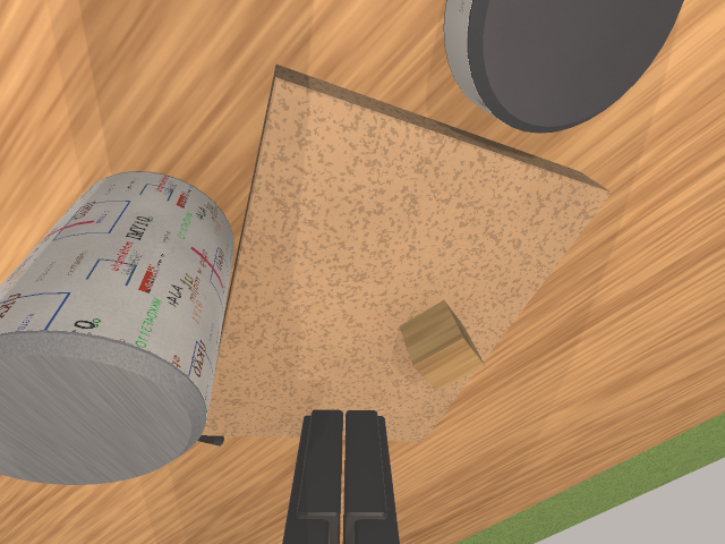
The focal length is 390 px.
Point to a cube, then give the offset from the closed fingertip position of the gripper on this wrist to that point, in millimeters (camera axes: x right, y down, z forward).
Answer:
(440, 346), offset (47, -8, 88)

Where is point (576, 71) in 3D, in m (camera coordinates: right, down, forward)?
(0.084, -0.078, 0.152)

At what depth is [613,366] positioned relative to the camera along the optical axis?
35.5cm

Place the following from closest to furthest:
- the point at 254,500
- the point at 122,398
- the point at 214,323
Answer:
1. the point at 122,398
2. the point at 214,323
3. the point at 254,500

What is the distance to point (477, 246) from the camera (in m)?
0.204

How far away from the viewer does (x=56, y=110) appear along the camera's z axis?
0.525 ft

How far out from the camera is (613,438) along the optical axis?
0.449 m

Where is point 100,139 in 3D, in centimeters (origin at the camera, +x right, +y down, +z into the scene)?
(-11.5, -5.8, 16.9)

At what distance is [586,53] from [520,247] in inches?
3.69

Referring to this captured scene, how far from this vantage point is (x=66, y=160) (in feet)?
0.564

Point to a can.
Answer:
(113, 333)

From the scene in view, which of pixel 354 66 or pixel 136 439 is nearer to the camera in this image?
pixel 136 439

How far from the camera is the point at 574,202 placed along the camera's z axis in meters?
0.198

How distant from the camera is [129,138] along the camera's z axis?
17.1 cm

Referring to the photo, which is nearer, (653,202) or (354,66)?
(354,66)

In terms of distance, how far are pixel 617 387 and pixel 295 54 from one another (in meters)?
0.407

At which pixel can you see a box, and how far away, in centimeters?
(376,257), 19.8 centimeters

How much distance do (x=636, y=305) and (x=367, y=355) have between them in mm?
224

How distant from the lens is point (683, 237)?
26.8 cm

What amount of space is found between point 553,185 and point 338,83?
11.3 cm
